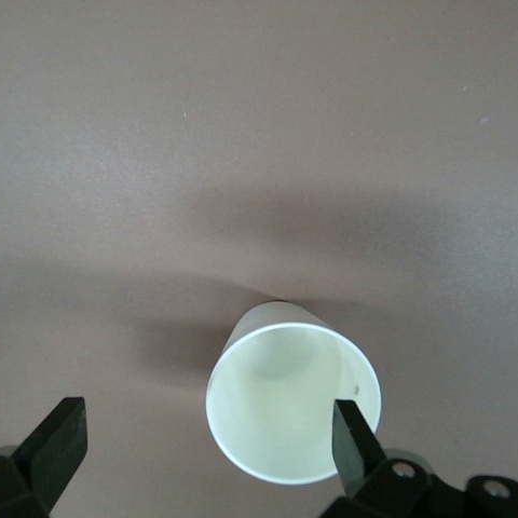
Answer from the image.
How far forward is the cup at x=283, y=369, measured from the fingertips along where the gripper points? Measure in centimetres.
Approximately 10.2 cm

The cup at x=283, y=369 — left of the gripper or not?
No

